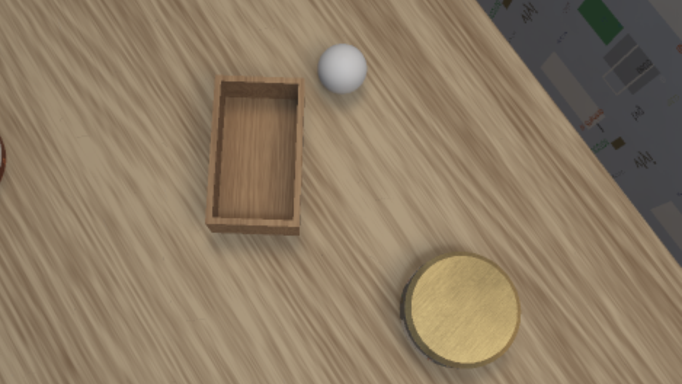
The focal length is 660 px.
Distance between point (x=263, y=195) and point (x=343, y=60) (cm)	12.3
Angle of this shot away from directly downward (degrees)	14
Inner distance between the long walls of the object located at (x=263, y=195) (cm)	6.0
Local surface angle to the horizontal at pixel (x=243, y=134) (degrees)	0
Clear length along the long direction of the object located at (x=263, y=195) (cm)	10.8
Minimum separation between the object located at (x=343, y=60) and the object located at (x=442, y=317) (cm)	14.8
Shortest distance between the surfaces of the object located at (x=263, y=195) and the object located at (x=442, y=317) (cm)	9.1
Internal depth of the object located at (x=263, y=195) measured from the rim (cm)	3.3
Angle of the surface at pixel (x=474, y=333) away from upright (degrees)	90
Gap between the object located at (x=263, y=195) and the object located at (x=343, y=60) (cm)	1.4
